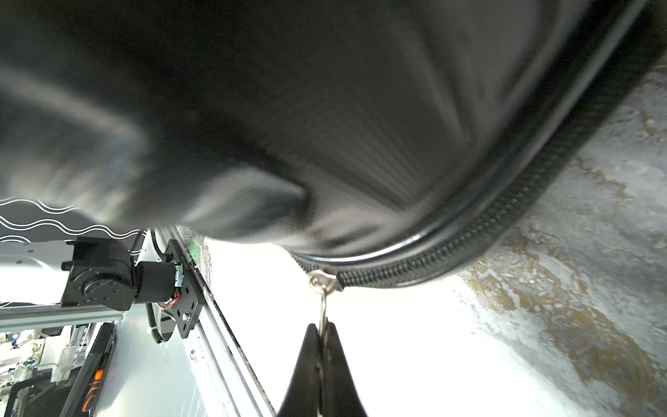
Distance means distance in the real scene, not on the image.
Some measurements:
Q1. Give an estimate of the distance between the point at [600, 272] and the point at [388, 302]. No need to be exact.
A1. 11cm

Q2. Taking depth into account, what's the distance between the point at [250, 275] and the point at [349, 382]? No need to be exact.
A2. 26cm

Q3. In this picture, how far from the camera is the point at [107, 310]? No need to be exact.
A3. 33cm

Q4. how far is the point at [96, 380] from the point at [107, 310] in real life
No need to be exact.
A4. 46cm

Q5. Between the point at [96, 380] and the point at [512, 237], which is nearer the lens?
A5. the point at [512, 237]

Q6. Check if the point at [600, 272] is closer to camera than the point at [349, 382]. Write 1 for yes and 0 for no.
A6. 0

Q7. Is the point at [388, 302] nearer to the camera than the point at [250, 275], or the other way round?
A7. the point at [388, 302]

